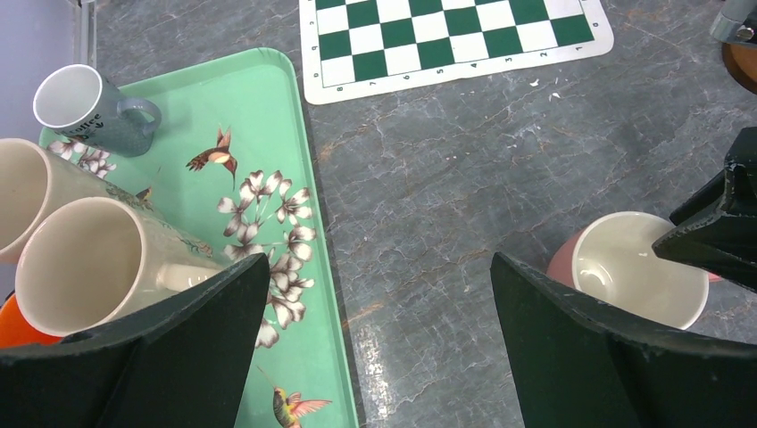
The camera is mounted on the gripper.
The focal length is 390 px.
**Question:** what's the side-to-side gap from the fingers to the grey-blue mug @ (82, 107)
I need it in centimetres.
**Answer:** Left 29.4 cm

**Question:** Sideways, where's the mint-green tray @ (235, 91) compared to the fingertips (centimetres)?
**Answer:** Left 16.8 cm

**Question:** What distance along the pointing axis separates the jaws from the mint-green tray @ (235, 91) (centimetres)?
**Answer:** Approx. 31.1 cm

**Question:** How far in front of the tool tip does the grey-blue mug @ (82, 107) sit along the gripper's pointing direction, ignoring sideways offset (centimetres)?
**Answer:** Approx. 24.2 cm

